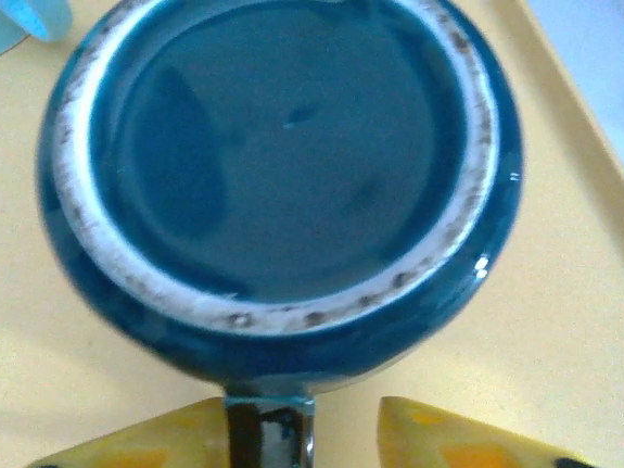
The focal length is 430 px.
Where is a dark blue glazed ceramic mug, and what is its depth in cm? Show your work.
Position in the image: (280, 179)
Edge pixels: (71, 56), (436, 328)
Size in pixels = √((436 − 71)² + (328 − 56)²) = 455 px
Actual size ≈ 7.3 cm
Distance = focal length × actual size / size in pixels = 430 × 7.3 / 455 = 6.9 cm
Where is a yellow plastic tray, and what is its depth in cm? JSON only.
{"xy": [540, 361], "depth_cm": 13.5}
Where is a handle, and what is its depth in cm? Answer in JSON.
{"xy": [270, 429], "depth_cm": 7.3}
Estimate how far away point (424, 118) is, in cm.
6.8
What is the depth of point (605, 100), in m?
0.16
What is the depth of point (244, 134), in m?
0.07
